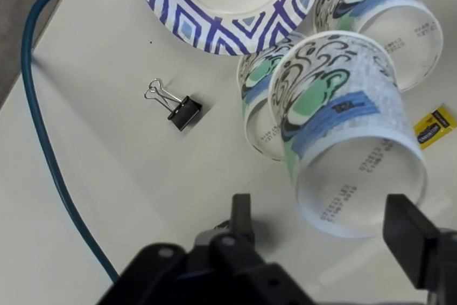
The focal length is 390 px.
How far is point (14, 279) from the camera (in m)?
0.582
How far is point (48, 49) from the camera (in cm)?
38.7
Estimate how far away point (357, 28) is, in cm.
25.6
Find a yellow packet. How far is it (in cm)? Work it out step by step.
Pixel: (438, 123)
Edge pixels: (426, 116), (441, 137)
Span in the image = √((441 - 426)² + (137 - 116)²) = 26 px
Real span ≈ 2.8 cm
Depth = focal length × real span / span in the image = 390 × 2.8 / 26 = 42.0 cm
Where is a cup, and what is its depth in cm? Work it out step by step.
Pixel: (354, 160)
Edge pixels: (285, 154), (405, 114)
Span in the image = √((405 - 285)² + (154 - 114)²) = 126 px
Real span ≈ 6.0 cm
Depth = focal length × real span / span in the image = 390 × 6.0 / 126 = 18.6 cm
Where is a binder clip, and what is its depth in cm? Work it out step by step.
Pixel: (182, 113)
Edge pixels: (152, 81), (192, 119)
Span in the image = √((192 - 152)² + (119 - 81)²) = 55 px
Real span ≈ 5.6 cm
Depth = focal length × real span / span in the image = 390 × 5.6 / 55 = 39.7 cm
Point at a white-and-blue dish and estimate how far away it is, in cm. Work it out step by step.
Pixel: (230, 11)
Edge pixels: (154, 12), (307, 12)
Span in the image = 307 - 154 = 153 px
Real span ≈ 12.7 cm
Depth = focal length × real span / span in the image = 390 × 12.7 / 153 = 32.4 cm
